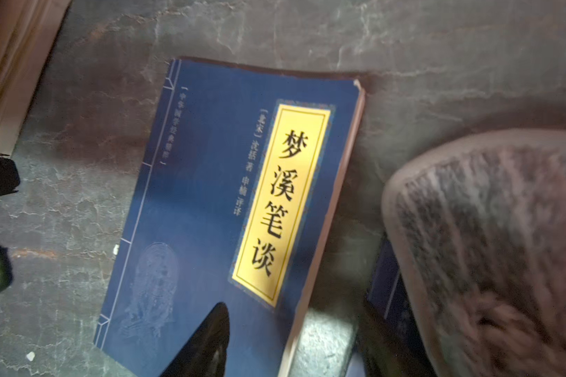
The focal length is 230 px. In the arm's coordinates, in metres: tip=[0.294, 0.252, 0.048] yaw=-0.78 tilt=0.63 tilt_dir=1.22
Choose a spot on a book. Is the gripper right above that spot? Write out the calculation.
Book: pixel (249, 148)
Spot straight below the gripper: (308, 296)
Gap right in the image ≈ -0.036 m
Gap up in the image ≈ 0.074 m
Image right, in the arm's axes = (cos(yaw), sin(yaw)) = (cos(-0.78), sin(-0.78)) = (0.711, -0.703)
Image up, in the arm's axes = (-sin(yaw), cos(yaw)) = (0.703, 0.711)
Move = gap right × image right + gap up × image up = -0.036 × (0.711, -0.703) + 0.074 × (0.703, 0.711) = (0.026, 0.078) m
Target = tip + move = (0.294, 0.252) + (0.026, 0.078) = (0.320, 0.330) m
Length of the move = √(0.026² + 0.078²) = 0.082 m
Lined up (within 0.02 m)? 0.082 ≥ 0.02, so no
